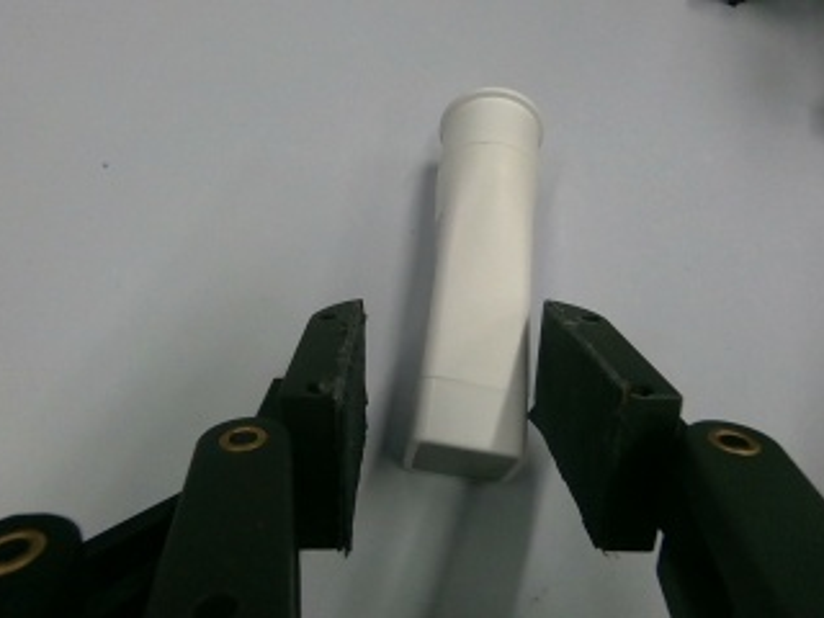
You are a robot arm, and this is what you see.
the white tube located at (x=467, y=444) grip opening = 1.9 cm
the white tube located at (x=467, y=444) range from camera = 9.4 cm
